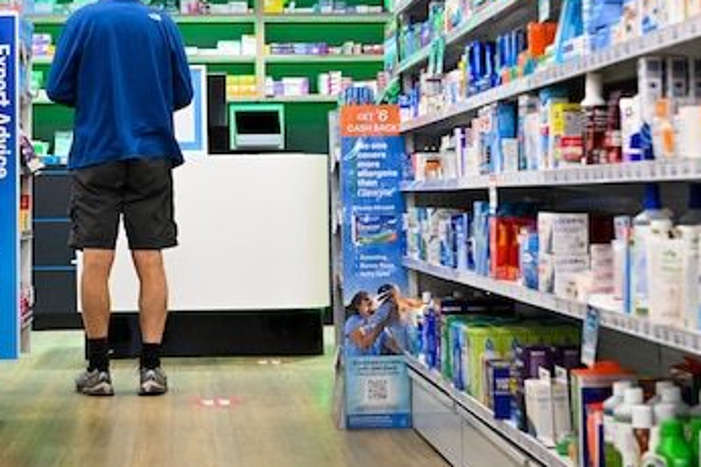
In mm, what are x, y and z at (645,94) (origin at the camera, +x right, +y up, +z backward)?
(715, 342, -2997)

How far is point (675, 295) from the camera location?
2775 mm

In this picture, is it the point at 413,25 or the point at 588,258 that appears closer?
the point at 588,258

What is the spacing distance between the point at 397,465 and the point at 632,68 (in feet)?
6.64

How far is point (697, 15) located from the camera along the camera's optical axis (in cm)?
263

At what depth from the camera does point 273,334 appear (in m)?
7.90

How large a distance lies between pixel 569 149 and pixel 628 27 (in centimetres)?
53

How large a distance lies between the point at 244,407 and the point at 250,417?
28 centimetres

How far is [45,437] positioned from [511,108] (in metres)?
2.46

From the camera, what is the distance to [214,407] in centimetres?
597

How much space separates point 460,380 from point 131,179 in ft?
7.12

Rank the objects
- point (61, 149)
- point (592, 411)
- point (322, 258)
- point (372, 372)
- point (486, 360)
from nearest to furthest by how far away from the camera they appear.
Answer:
point (592, 411)
point (486, 360)
point (372, 372)
point (322, 258)
point (61, 149)

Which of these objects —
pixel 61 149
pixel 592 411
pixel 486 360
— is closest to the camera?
pixel 592 411

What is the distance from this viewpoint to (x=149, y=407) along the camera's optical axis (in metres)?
5.95

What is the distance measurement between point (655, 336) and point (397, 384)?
2.85 metres

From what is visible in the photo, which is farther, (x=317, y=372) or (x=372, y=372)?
(x=317, y=372)

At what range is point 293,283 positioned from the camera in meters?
7.75

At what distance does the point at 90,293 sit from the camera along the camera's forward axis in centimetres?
610

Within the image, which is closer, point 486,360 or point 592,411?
point 592,411

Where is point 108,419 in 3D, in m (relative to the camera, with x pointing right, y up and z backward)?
(-1.12, -0.86, -5.63)

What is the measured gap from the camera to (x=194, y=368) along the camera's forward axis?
736 cm

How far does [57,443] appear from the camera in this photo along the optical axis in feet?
16.7

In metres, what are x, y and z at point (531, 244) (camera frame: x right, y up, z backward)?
(0.57, -0.03, -3.95)
